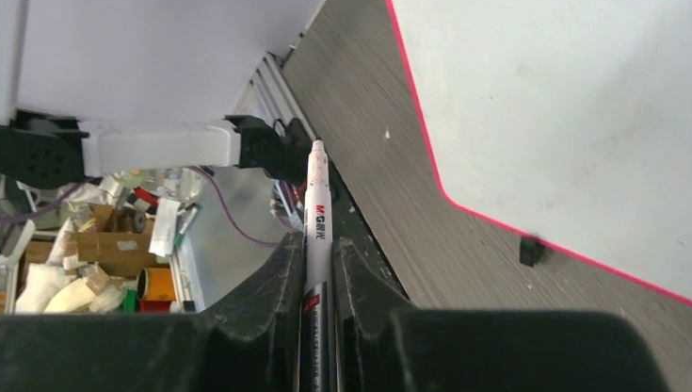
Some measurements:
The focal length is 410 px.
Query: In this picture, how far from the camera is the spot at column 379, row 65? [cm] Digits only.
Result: 60.2
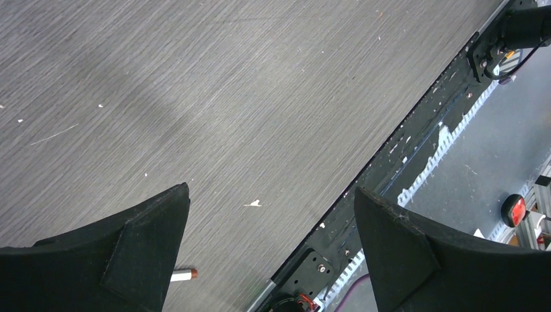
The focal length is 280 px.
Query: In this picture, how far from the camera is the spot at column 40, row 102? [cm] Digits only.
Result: 22.0
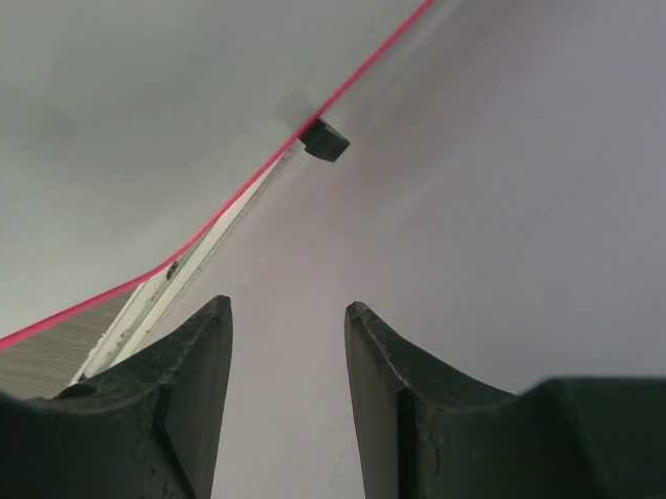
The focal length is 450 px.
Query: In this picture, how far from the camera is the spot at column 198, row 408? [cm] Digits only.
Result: 9.5
